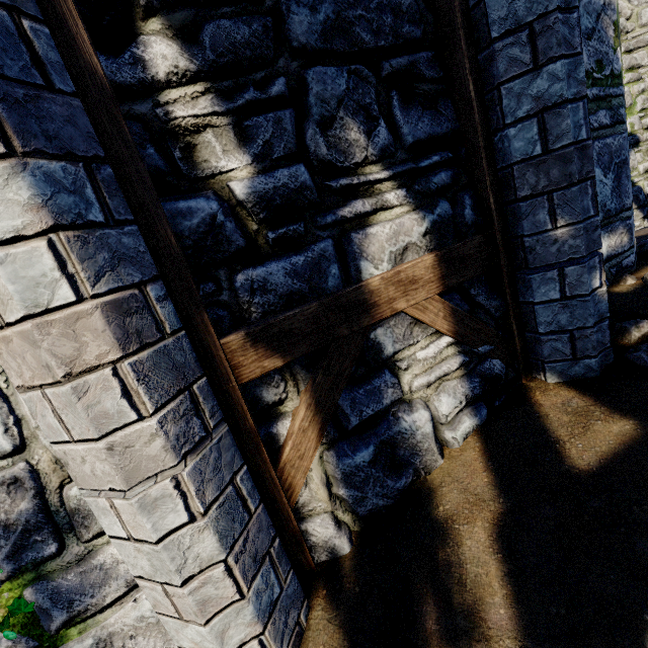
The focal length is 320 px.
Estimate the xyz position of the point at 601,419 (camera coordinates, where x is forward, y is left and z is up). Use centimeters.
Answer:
(215, -185, -64)

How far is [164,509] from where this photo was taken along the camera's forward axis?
1345mm

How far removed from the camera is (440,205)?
2.29 metres

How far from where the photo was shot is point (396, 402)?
2350 millimetres

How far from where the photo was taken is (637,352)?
2.34m

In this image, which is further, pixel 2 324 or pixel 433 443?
pixel 433 443

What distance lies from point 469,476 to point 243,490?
1530 millimetres

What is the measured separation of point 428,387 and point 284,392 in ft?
3.56

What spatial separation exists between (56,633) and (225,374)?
1.70m

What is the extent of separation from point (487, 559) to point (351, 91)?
9.30 ft

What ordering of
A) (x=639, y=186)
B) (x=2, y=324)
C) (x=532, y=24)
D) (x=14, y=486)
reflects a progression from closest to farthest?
(x=2, y=324) → (x=14, y=486) → (x=532, y=24) → (x=639, y=186)

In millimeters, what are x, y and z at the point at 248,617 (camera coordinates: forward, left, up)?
(1543, 359, -1396)

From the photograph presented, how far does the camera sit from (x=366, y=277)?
212 cm

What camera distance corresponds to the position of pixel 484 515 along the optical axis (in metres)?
1.97

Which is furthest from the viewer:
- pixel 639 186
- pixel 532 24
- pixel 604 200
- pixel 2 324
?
pixel 639 186

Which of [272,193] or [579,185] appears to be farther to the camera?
[579,185]

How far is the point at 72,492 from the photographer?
1718 mm

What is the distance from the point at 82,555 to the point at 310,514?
128 centimetres

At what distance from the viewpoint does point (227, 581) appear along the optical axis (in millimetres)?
1483

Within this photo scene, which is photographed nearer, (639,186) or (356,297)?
(356,297)

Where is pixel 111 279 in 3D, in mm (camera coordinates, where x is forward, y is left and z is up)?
(1232, 807, 168)

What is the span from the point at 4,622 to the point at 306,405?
64.3 inches

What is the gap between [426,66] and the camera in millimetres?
2201
